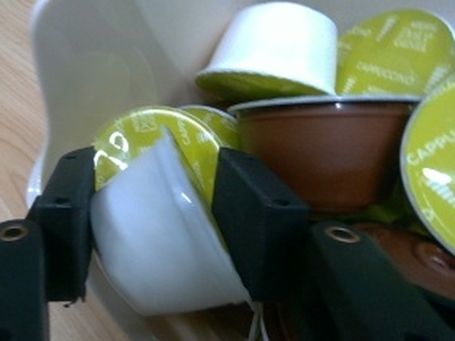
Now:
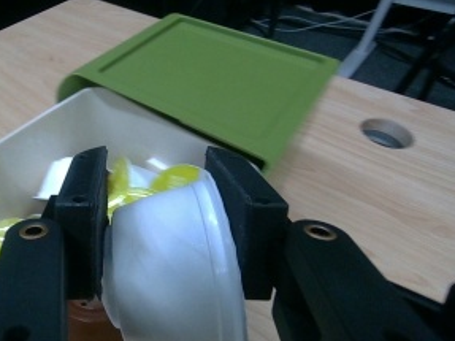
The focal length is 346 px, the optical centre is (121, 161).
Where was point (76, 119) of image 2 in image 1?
out of view
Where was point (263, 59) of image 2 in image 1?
out of view
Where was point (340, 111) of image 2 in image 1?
out of view
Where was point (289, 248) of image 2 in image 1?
on the gripper
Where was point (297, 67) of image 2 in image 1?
out of view
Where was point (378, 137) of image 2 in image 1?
out of view
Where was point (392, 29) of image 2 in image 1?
out of view
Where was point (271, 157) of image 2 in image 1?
out of view
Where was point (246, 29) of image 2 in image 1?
out of view
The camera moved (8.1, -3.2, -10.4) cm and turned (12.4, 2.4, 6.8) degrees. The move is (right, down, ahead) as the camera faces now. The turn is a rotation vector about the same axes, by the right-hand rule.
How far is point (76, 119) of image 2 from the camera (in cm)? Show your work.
Match in image 1: out of view, so can't triangulate
Estimated depth ≈ 24.4 cm
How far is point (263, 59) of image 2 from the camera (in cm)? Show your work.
Match in image 1: out of view, so can't triangulate
Estimated depth ≈ 23.8 cm
